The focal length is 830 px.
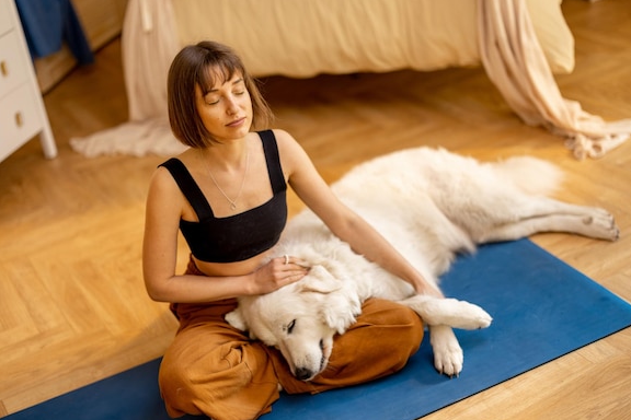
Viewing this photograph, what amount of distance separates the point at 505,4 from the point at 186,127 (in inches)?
66.1

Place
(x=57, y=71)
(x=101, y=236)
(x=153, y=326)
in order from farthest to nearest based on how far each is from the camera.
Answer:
(x=57, y=71) > (x=101, y=236) > (x=153, y=326)

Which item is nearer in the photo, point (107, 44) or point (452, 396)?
point (452, 396)

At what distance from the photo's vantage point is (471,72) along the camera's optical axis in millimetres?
3863

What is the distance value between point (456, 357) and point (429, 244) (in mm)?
452

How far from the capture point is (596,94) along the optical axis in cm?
344

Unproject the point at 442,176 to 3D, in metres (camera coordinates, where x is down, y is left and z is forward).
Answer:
(-0.10, -0.39, 2.53)

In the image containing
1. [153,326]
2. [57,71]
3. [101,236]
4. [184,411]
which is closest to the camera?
[184,411]

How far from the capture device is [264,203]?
2032 millimetres

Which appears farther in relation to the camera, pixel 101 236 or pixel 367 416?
pixel 101 236

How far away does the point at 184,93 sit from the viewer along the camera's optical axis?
1.84 metres

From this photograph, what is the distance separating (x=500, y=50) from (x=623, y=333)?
4.75ft

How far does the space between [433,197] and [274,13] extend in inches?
50.8

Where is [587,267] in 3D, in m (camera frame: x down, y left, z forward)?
(0.17, -0.79, 2.40)

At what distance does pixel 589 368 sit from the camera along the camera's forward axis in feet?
6.62

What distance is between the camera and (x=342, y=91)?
387 cm

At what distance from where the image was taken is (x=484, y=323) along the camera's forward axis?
2037 mm

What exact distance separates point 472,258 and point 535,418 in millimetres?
706

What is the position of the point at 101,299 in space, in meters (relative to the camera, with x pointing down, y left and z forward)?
(0.28, 0.68, 2.60)

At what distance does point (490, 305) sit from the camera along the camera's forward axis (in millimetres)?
2297

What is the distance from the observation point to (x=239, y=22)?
3.44 metres

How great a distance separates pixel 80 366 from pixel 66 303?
343mm

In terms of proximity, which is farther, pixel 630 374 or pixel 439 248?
pixel 439 248
